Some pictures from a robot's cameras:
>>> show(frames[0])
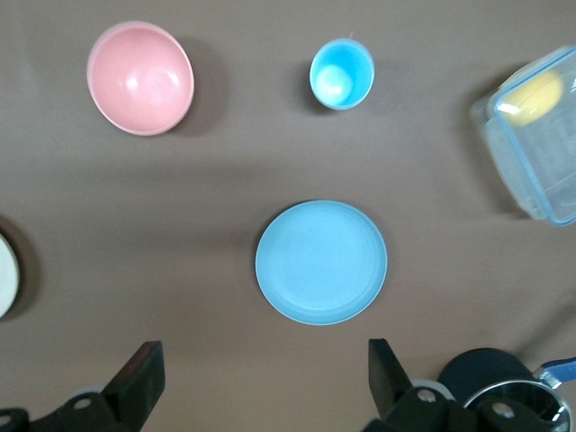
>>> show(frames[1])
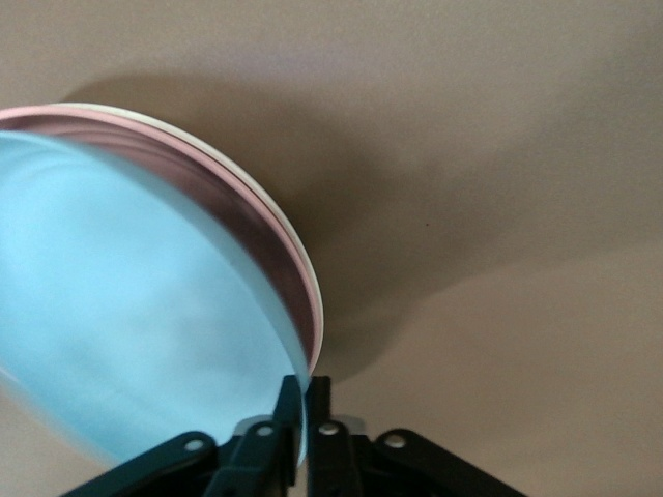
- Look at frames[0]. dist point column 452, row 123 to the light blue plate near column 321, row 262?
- Somewhere around 28.5 centimeters.
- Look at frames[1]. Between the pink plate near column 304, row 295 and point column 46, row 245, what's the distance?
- About 11.6 centimeters, straight-line.
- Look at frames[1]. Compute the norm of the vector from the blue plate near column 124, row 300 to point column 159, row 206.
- It's about 5.9 centimeters.
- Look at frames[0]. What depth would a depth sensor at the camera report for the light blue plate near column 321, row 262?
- Looks like 55.3 centimeters.
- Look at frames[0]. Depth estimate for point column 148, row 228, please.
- It's roughly 54.5 centimeters from the lens.
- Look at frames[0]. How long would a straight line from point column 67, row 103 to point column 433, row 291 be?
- Best guess: 63.3 centimeters.
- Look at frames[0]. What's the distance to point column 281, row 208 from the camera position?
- 53.9 centimeters.
